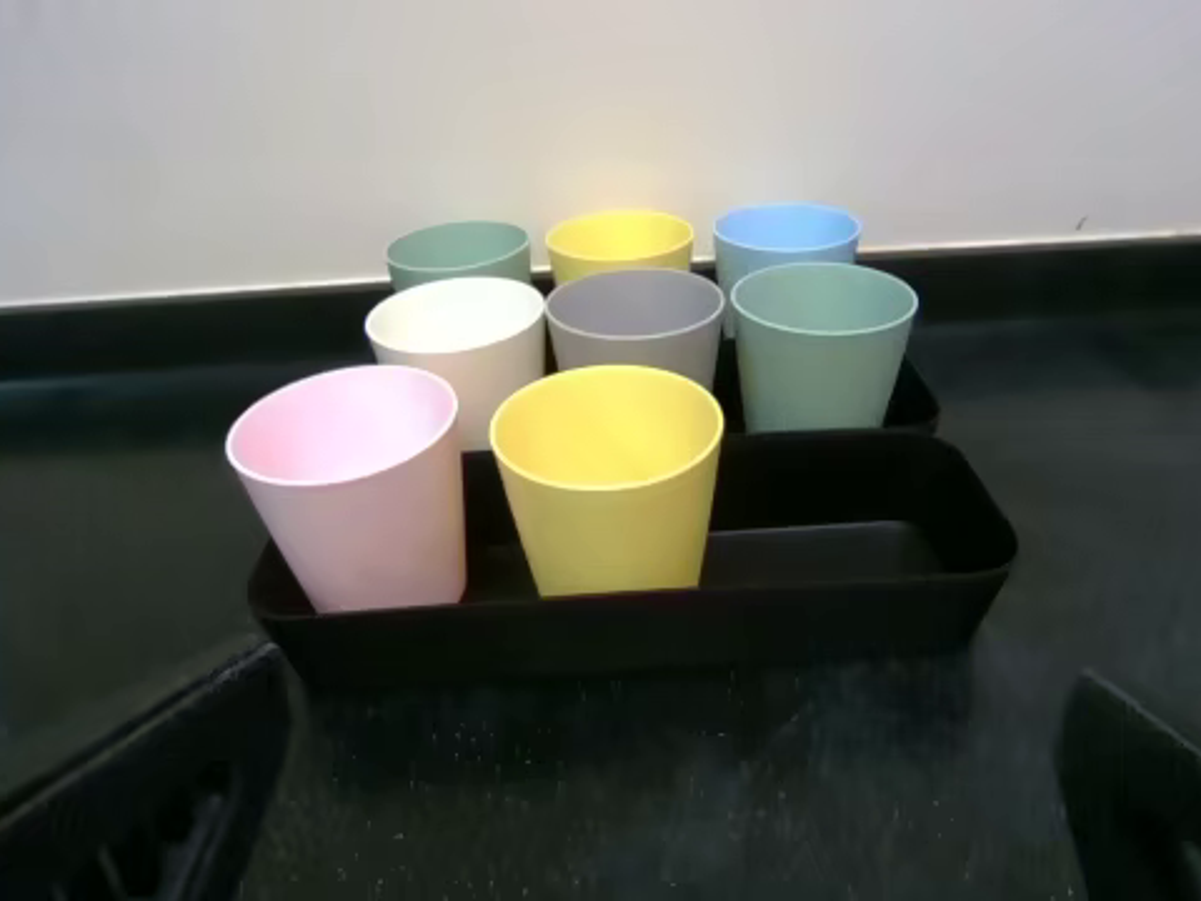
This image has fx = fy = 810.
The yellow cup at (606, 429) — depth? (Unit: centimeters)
30cm
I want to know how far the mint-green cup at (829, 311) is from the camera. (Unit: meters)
0.37m
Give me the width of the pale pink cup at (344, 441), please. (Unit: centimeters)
7cm
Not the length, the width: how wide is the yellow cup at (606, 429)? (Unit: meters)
0.07m
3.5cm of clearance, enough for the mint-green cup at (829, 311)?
no
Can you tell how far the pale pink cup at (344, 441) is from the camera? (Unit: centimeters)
30cm
